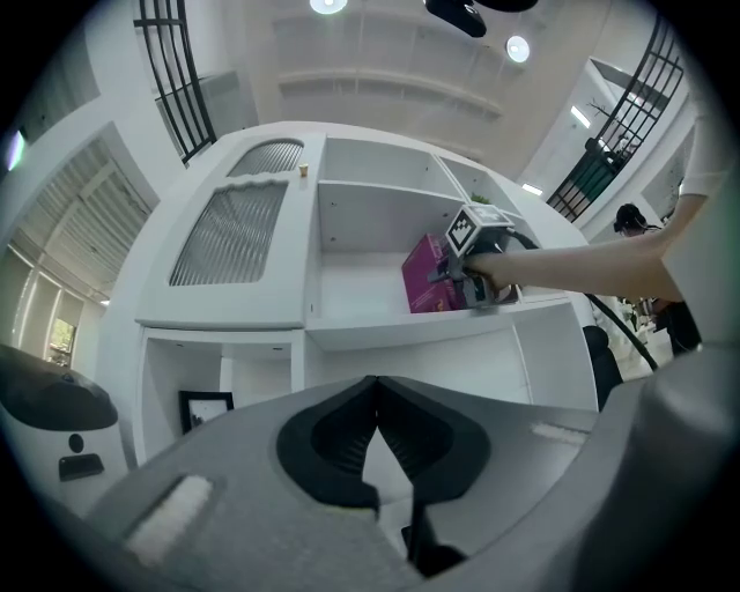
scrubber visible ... False
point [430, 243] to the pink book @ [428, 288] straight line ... 12cm
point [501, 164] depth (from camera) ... 332cm
